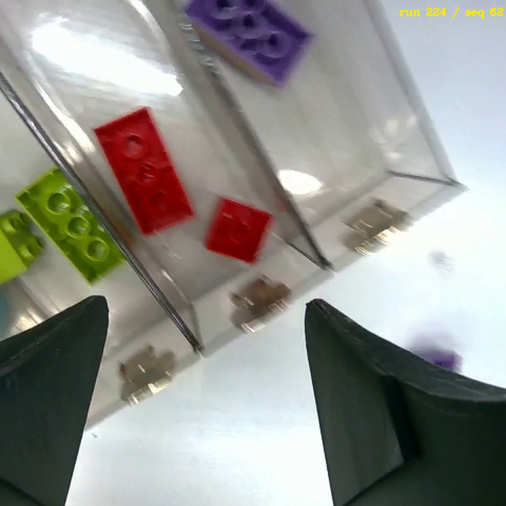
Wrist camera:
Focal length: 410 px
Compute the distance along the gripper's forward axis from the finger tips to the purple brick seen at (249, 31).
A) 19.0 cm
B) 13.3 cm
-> B) 13.3 cm
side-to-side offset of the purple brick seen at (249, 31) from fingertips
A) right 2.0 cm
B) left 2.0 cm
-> A) right 2.0 cm
